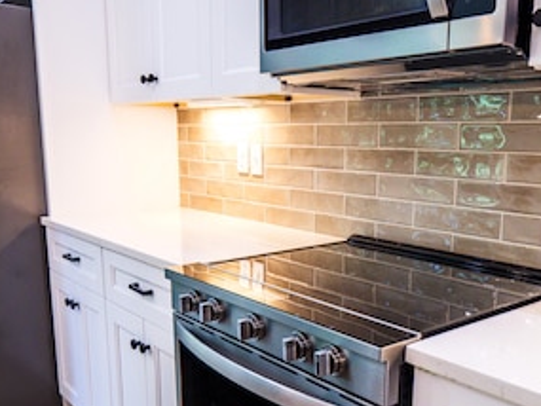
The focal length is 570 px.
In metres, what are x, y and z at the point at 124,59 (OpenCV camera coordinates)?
(-0.59, -0.58, 2.50)

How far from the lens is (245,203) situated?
2.38m

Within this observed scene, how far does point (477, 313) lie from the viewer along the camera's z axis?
3.58 feet

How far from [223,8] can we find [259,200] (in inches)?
29.4

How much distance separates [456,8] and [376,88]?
67 centimetres

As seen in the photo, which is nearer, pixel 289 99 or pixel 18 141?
pixel 289 99

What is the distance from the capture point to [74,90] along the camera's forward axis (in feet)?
8.47

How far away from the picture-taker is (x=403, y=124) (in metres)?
1.71

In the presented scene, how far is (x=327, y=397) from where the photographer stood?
106cm

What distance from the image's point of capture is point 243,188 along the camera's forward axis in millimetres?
2393

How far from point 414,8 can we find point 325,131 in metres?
0.83

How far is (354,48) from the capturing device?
51.3 inches

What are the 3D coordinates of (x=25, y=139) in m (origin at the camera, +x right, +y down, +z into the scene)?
(-0.99, -0.25, 2.51)

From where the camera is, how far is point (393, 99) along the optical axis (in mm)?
1736

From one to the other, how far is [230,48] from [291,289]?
2.88ft

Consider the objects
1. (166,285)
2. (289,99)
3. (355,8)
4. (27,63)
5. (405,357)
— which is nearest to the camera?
(405,357)

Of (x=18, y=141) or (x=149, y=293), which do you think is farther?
(x=18, y=141)

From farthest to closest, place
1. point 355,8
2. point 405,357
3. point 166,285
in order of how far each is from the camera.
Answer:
point 166,285, point 355,8, point 405,357

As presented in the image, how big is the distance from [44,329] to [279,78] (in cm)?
171

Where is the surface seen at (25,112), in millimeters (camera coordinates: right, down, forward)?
(-983, -355, 2504)

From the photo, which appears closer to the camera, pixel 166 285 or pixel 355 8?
pixel 355 8

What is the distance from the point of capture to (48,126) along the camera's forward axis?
8.30 ft

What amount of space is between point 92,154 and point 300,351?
181cm
